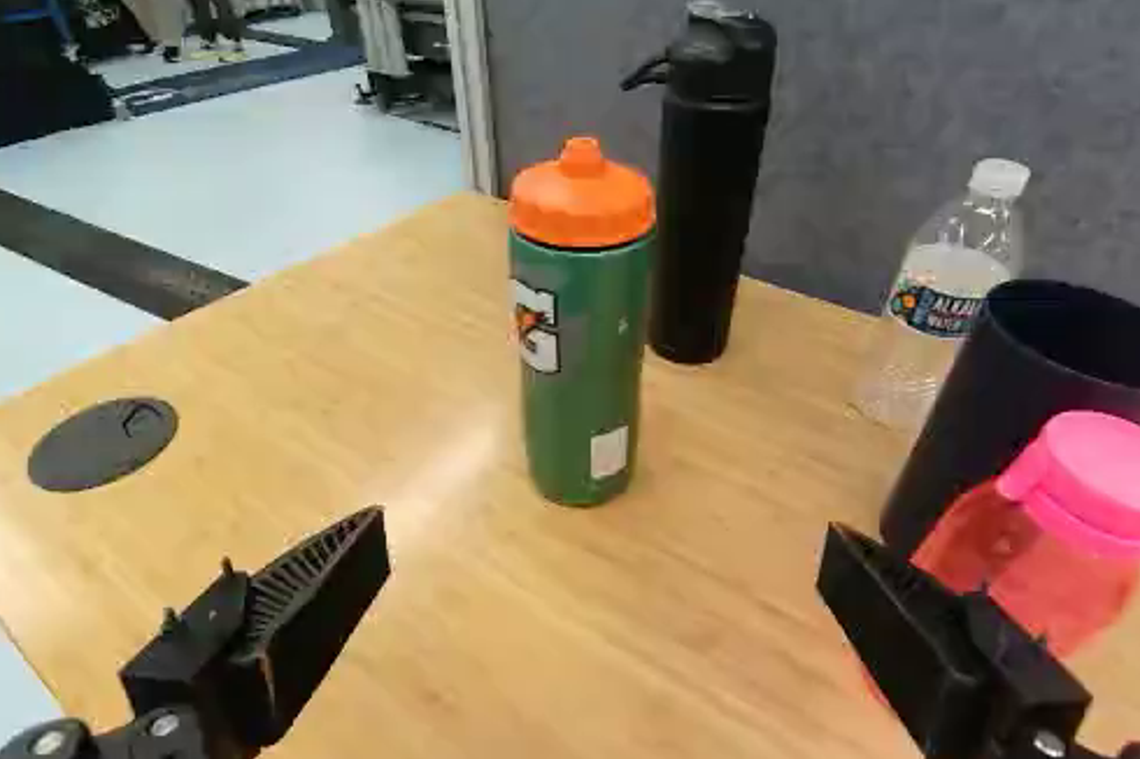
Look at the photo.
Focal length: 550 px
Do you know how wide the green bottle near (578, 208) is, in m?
approx. 0.066 m
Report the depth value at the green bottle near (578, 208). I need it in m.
approx. 0.237 m
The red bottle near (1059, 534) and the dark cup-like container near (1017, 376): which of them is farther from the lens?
the dark cup-like container
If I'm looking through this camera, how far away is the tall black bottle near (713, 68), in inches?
approx. 13.3 in
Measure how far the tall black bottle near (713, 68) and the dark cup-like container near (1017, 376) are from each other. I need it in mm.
approx. 244 mm
